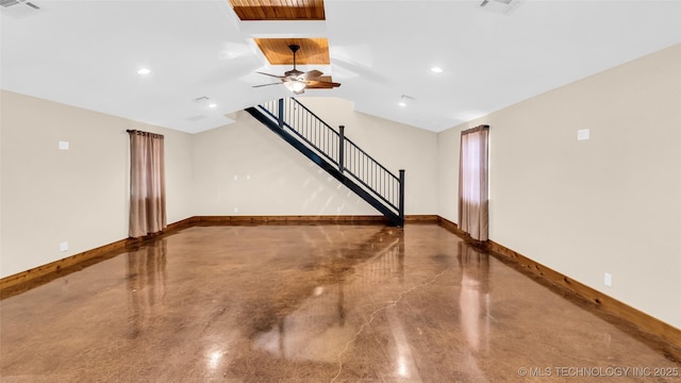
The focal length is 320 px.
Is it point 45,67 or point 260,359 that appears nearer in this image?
point 260,359

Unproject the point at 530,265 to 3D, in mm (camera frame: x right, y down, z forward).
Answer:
(2731, 1063, 4656)

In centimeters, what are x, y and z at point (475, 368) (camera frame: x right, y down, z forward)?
(97, 127, 232)

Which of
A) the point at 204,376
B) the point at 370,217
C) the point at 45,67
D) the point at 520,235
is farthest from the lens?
the point at 370,217

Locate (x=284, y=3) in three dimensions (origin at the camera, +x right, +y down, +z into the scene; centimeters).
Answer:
(-60, -203, 350)

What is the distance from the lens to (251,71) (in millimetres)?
5145

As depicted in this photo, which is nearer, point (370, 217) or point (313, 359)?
point (313, 359)

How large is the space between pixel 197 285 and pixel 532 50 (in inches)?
182

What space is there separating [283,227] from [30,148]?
4892mm

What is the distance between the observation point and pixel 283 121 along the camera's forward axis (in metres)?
8.35

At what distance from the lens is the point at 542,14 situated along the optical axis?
2699 millimetres

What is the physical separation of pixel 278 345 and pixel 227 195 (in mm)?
7029

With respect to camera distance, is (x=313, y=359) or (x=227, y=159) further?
(x=227, y=159)

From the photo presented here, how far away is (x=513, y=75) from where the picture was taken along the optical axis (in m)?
4.02

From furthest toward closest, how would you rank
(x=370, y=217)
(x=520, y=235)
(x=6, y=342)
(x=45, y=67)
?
(x=370, y=217) > (x=520, y=235) > (x=45, y=67) > (x=6, y=342)

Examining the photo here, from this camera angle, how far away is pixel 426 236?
6969 millimetres

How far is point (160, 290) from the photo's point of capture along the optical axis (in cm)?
385

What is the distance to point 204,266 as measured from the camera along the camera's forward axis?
15.9ft

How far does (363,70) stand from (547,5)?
111 inches

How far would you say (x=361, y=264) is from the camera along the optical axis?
194 inches

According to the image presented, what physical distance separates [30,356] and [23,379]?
1.12 ft

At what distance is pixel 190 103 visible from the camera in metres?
6.16

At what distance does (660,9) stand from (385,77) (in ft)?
10.9
